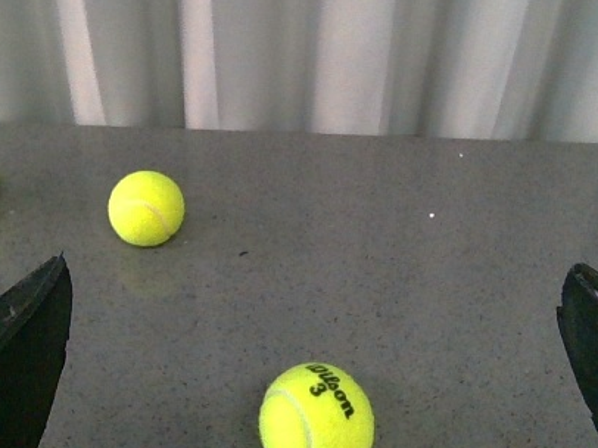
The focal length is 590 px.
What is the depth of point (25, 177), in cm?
63.0
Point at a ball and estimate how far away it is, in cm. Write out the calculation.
Position in the image: (314, 422)
Edges: (259, 425), (373, 425)
Size in pixels = 373 - 259 = 114 px
Real size ≈ 6.5 cm
Distance from the camera = focal length · real size / size in pixels = 590 · 6.5 / 114 = 33.6 cm
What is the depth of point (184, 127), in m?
0.76
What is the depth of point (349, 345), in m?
0.44
